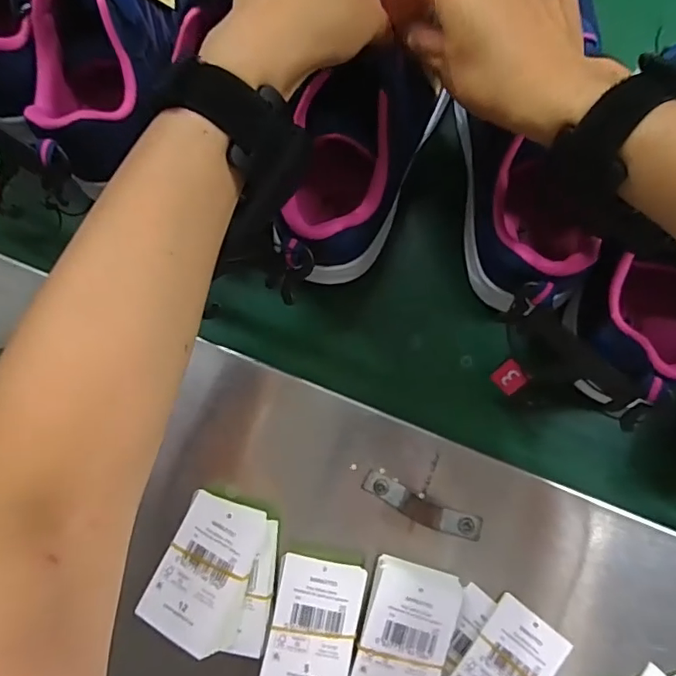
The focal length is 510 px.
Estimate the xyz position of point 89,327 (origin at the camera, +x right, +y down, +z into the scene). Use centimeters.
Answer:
(-8.6, -0.3, 17.8)

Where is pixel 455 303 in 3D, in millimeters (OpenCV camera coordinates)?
(83, -23, 361)

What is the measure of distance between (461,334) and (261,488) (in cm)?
23.5

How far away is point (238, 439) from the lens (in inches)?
17.79

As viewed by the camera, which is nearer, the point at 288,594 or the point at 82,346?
the point at 82,346

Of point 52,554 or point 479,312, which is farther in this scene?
point 479,312

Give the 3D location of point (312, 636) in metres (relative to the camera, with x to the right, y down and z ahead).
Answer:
(-0.015, 0.176, 0.297)

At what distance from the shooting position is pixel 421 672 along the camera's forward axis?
29.2 centimetres

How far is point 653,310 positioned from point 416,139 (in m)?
0.194

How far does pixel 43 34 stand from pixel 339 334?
267 mm

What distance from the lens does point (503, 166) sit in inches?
12.03

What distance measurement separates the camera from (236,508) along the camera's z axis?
305mm

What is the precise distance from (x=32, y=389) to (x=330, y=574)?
0.208 m

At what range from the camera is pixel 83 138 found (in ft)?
1.026

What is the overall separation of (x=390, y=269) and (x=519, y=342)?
0.351 ft

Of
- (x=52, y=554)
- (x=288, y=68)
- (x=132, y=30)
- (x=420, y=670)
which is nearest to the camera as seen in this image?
(x=52, y=554)

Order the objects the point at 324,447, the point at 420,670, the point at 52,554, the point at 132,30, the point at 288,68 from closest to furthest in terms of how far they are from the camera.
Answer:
the point at 52,554 → the point at 288,68 → the point at 420,670 → the point at 132,30 → the point at 324,447

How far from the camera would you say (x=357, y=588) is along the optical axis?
0.303m

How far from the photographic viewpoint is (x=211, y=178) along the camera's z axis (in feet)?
0.659

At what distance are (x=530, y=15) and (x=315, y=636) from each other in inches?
13.54

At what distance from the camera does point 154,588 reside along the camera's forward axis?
0.972ft

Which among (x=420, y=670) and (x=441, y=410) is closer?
(x=420, y=670)

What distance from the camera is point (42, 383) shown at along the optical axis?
0.556ft
